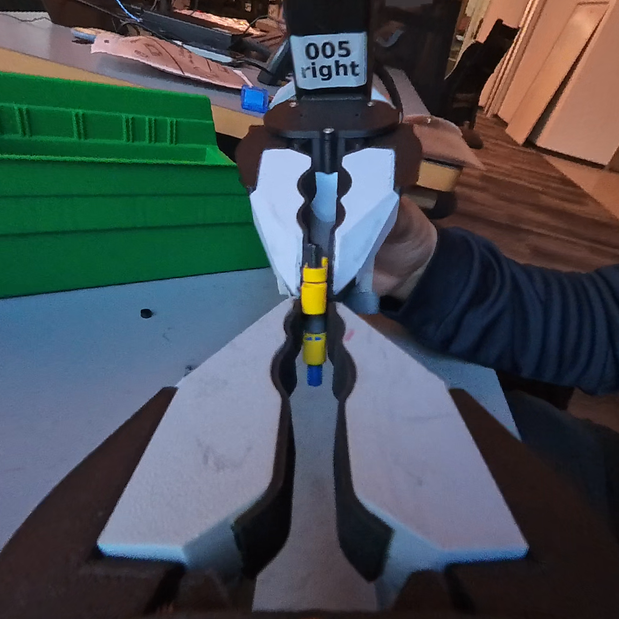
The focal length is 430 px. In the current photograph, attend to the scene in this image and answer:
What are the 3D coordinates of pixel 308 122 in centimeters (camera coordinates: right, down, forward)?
(0.0, -9.7, 23.8)

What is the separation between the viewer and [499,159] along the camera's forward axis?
469.6 cm

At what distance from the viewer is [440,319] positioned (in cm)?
35.1

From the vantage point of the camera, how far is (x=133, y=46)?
0.616m

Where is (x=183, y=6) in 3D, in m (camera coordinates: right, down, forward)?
(-1.149, -2.740, 4.258)

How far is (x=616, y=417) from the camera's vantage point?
1469 millimetres

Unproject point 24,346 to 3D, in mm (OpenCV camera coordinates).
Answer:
(-182, 25, 280)

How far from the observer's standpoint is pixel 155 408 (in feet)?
0.291

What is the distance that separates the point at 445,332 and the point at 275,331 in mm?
269

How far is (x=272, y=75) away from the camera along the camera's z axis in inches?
29.63

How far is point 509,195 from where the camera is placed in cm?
360.7

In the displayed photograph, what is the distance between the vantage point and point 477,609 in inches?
2.11

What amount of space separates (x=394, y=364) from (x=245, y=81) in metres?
0.725

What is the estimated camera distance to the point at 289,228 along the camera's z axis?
0.175m
